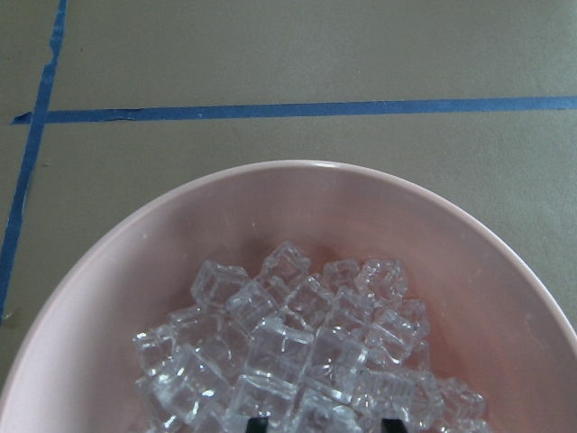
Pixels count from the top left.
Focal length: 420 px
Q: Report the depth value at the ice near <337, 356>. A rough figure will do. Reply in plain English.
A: 190 millimeters from the camera.
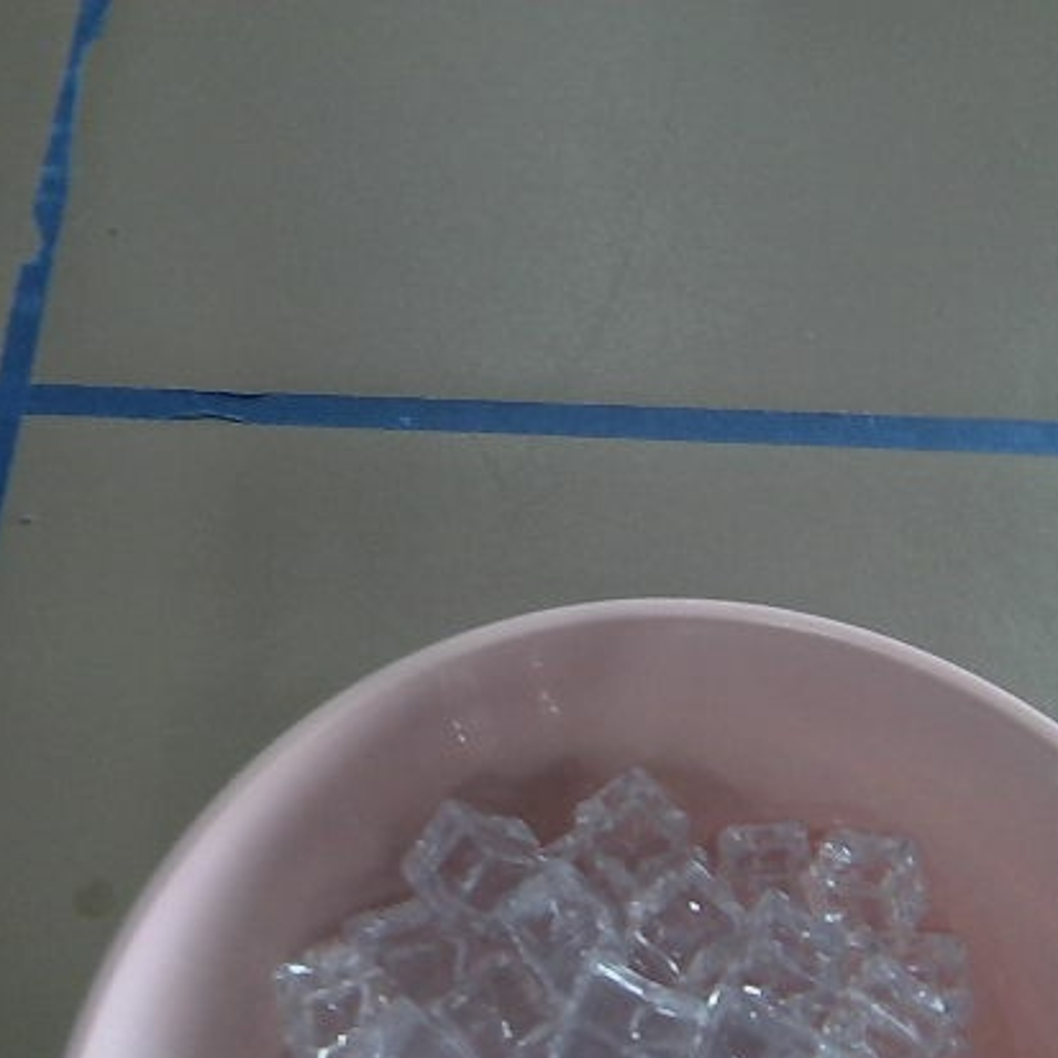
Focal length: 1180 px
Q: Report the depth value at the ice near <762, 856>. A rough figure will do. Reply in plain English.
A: 248 millimeters from the camera.
